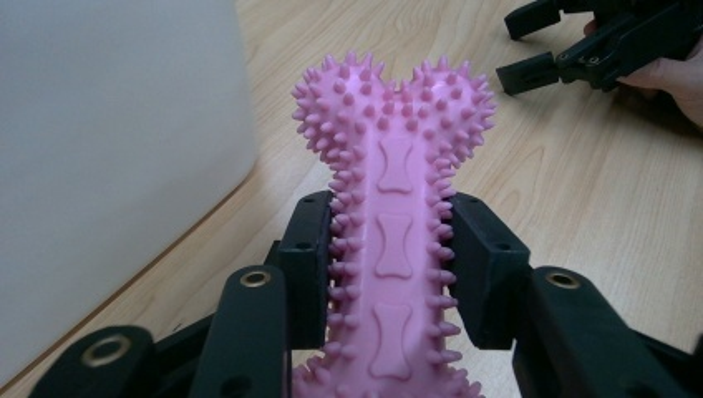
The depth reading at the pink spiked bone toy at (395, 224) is 79 mm.
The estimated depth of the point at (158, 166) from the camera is 146 mm.
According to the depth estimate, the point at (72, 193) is 119 mm from the camera.
